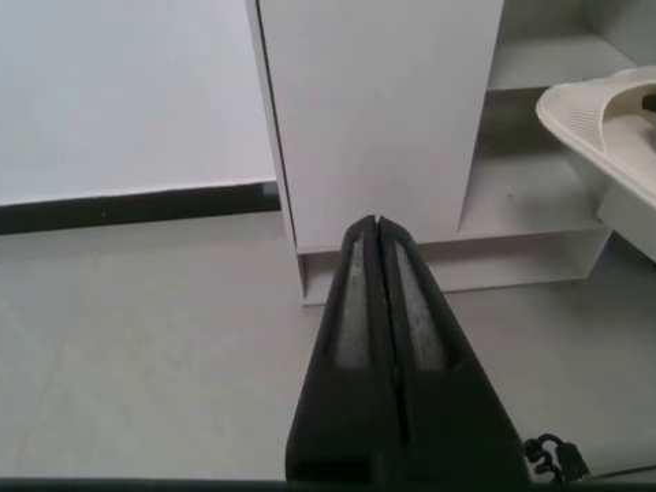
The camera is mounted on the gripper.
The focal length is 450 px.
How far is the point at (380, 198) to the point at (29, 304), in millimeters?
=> 603 mm
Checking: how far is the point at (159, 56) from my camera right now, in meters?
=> 0.651 m
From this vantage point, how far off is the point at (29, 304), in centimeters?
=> 73.2 cm
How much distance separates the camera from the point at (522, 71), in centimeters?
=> 54.0 cm
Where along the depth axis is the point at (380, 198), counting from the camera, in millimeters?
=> 554 mm
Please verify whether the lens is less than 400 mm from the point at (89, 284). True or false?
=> False
